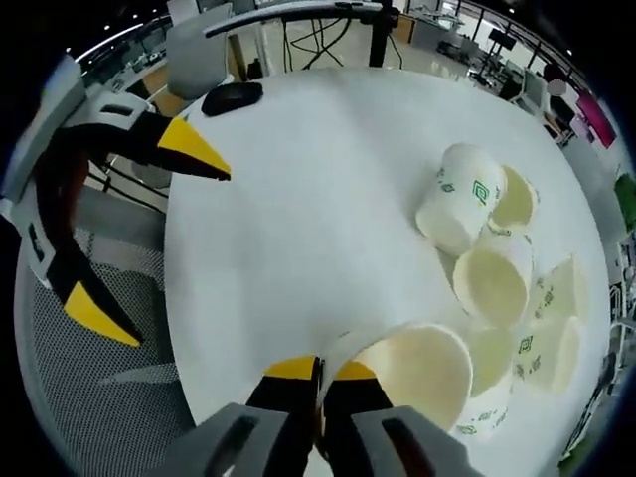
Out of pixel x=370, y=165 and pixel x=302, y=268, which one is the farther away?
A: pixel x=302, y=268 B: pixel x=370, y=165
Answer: B
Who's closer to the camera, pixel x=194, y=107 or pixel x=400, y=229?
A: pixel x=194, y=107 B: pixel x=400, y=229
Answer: B
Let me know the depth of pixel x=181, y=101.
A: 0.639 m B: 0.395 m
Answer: A
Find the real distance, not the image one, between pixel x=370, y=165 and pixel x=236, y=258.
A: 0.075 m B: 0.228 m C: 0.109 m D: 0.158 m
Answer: D
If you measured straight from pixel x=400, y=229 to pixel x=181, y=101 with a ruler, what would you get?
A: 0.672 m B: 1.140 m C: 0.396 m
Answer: B
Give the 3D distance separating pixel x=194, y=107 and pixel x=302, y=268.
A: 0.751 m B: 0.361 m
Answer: B
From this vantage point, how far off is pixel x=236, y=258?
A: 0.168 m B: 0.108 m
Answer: A
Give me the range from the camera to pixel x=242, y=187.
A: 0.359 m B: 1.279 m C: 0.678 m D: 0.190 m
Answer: D
